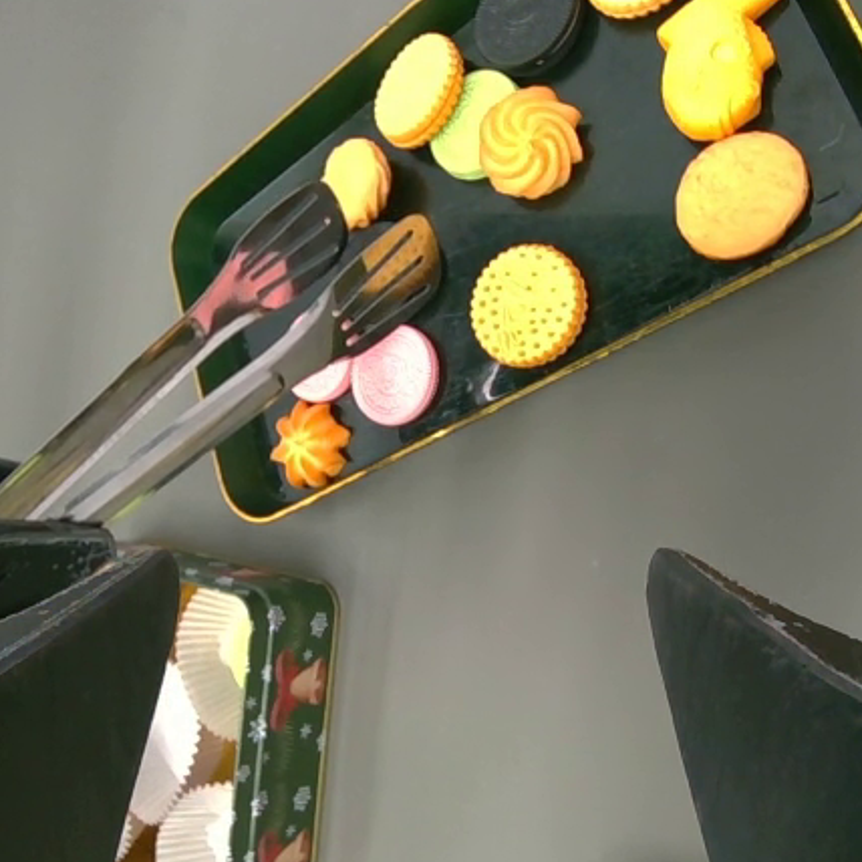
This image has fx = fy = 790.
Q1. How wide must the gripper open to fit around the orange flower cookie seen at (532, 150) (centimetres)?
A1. 3.8 cm.

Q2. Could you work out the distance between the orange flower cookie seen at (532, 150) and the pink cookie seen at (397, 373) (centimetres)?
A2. 10.7 cm.

